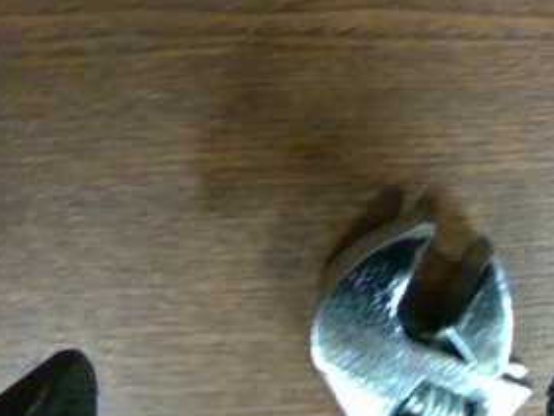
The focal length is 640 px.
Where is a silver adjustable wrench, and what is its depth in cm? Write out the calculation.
Position in the image: (429, 389)
Opposite edges: (336, 397), (511, 328)
Apparent size = √((511 − 336)² + (397 − 328)²) = 188 px
Real size ≈ 3.5 cm
Distance from the camera = focal length × real size / apparent size = 640 × 3.5 / 188 = 11.9 cm
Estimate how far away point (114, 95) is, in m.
0.115
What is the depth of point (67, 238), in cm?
12.1
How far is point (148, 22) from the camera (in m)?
0.111
